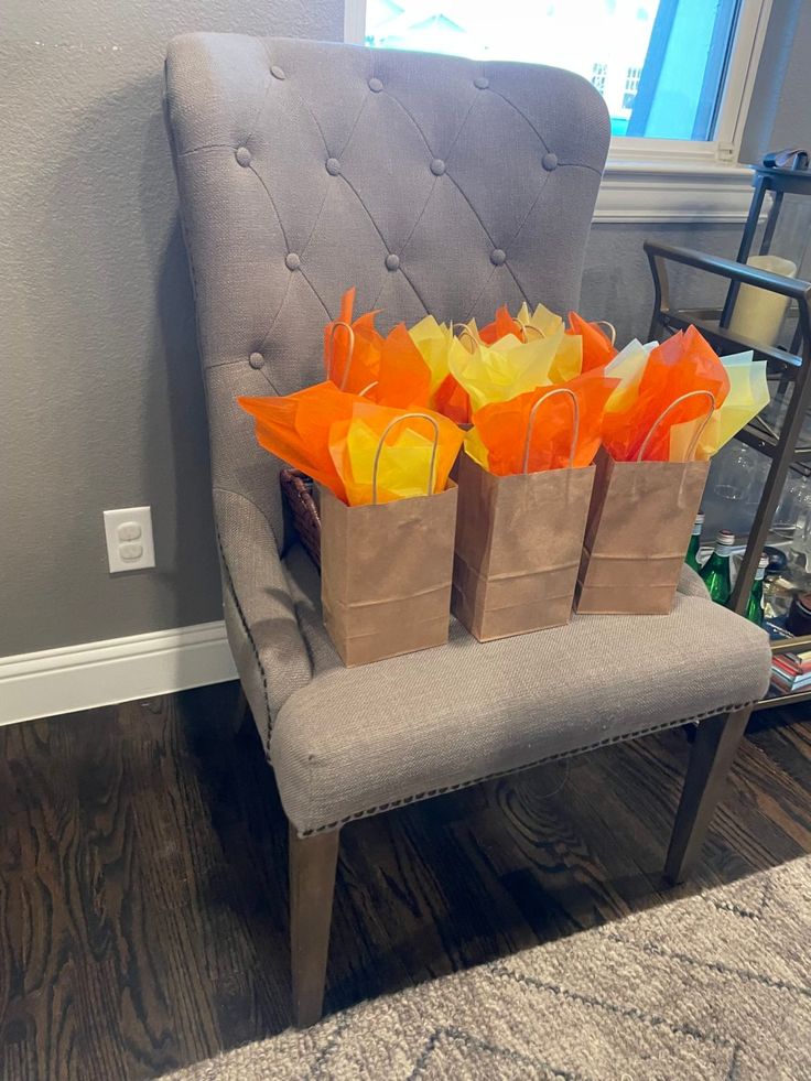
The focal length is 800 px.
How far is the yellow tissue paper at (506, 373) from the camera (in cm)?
87.5
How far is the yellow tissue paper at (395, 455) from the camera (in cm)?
81.1
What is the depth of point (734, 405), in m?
0.95
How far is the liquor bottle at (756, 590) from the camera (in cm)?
151.6
